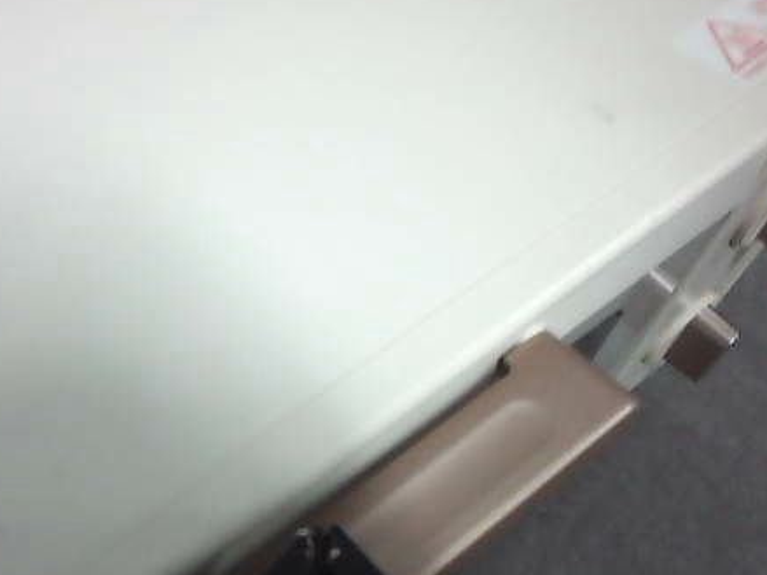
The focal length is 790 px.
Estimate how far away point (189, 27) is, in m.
0.20
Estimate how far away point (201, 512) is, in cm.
14.4
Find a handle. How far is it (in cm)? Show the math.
Location: (495, 464)
Edges: (444, 421), (517, 506)
Apparent size = √((517 − 444)² + (506 − 421)²) = 112 px
Real size ≈ 2.3 cm
Depth = focal length × real size / apparent size = 790 × 2.3 / 112 = 16.2 cm
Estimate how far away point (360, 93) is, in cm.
19.2
